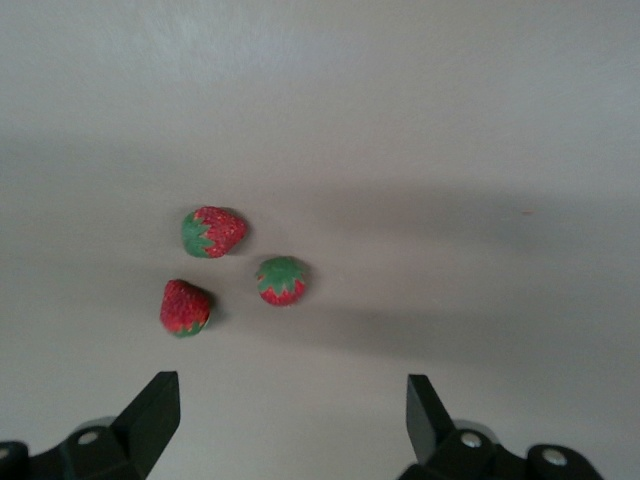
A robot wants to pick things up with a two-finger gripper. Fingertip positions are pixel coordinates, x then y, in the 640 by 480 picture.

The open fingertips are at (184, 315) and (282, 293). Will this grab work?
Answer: No

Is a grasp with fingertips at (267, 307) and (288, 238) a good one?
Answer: Yes

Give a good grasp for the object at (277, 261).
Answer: [[245, 259], [319, 290]]

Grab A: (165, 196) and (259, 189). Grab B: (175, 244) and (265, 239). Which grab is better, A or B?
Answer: B

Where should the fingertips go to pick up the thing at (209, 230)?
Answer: [[185, 195], [244, 259]]

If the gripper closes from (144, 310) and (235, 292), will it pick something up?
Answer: Yes

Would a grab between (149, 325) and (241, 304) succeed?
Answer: Yes

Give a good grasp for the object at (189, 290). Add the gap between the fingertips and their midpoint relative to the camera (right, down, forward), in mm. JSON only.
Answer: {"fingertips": [[157, 309], [221, 293]], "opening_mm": 49, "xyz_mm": [-92, 41, 265]}

